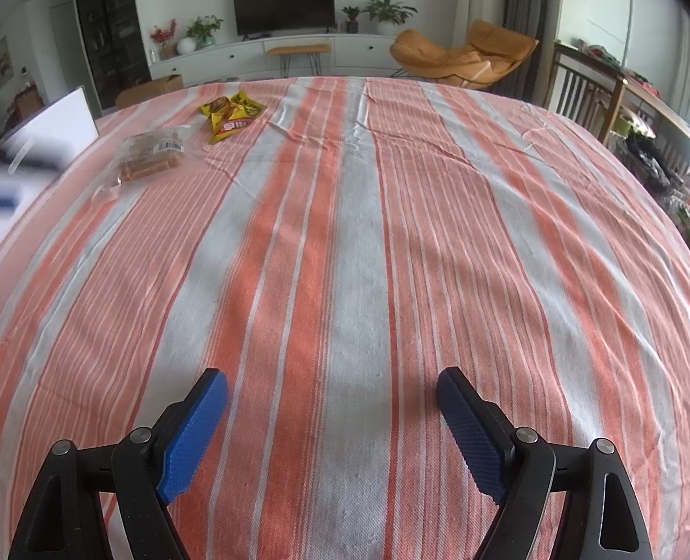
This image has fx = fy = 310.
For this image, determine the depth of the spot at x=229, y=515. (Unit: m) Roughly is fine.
Around 0.08 m.

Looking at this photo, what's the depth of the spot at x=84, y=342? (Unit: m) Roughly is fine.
That's 0.12 m.

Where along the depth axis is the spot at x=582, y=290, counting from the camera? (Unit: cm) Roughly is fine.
I'd estimate 15 cm.

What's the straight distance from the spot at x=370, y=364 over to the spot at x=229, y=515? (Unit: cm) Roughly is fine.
Somewhere around 8 cm.

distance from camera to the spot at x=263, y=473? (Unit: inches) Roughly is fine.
Approximately 4 in.

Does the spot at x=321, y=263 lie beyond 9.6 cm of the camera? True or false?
True

